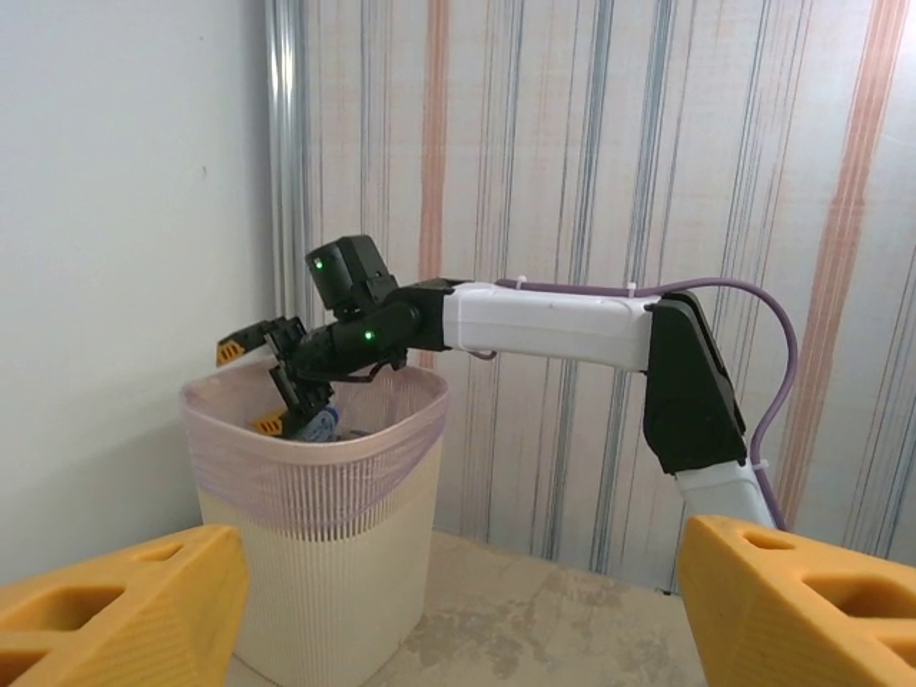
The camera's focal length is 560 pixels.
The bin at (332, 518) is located 43.3 centimetres from the end effector's fingertips.
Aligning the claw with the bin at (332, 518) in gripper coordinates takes 10.9 centimetres to the left and 28.8 centimetres down.
